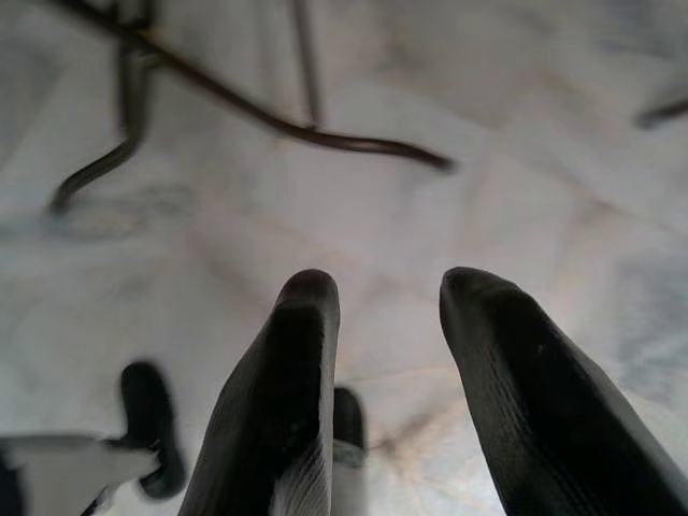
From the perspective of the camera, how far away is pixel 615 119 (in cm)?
79.7

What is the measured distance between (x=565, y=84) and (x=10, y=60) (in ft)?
3.45

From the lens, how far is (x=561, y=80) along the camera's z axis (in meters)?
0.81

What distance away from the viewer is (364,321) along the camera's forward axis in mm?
650

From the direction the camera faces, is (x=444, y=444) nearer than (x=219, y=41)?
Yes

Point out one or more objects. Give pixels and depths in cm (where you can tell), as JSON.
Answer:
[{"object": "table legs", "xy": [321, 134], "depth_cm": 58.1}, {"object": "pale floor", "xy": [516, 160]}]

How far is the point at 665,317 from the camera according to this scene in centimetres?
63.5

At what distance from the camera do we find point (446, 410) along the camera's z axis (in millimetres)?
620

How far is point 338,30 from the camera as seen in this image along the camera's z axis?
0.82 metres

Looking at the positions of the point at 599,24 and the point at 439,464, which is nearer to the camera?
the point at 439,464

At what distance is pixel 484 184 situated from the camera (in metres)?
0.72

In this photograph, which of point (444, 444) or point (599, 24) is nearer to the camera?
point (444, 444)

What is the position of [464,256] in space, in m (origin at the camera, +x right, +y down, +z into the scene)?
(0.182, 0.000, 0.660)

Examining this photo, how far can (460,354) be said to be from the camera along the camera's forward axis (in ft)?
0.29

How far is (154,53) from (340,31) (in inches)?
20.96

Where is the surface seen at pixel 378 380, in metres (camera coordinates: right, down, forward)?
(0.050, 0.180, 0.633)

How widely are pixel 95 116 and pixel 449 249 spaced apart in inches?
26.84

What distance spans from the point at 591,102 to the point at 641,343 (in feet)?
1.47
